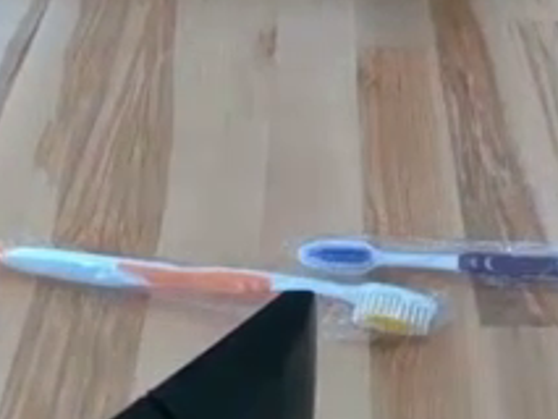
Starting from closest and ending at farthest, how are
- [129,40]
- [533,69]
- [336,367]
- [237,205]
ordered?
[336,367]
[237,205]
[533,69]
[129,40]

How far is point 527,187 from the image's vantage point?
381mm

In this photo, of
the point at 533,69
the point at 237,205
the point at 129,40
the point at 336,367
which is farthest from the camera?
the point at 129,40

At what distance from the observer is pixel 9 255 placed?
1.183ft

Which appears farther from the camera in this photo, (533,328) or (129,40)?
(129,40)

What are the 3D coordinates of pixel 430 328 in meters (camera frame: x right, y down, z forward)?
(0.060, 0.046, 0.330)

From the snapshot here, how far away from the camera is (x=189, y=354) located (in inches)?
12.94

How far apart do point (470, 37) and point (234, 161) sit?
160 millimetres

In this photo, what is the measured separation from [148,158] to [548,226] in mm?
187

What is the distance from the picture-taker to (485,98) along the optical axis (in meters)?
0.428

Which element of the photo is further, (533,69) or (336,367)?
(533,69)

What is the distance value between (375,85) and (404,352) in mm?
166

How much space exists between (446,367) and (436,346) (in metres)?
0.010

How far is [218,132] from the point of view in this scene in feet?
1.374

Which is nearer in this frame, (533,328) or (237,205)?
(533,328)

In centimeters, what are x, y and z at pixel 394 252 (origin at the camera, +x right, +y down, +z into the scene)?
(4.9, 1.8, 35.4)

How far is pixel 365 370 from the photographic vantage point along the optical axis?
319 millimetres

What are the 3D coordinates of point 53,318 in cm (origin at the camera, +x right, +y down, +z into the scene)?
(-8.7, 4.2, 34.4)

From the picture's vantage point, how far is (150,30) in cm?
48.1

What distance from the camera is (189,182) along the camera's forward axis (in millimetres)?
394

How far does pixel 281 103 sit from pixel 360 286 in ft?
0.417

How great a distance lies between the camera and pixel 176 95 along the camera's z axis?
440 mm

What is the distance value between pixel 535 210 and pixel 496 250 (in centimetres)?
3.3
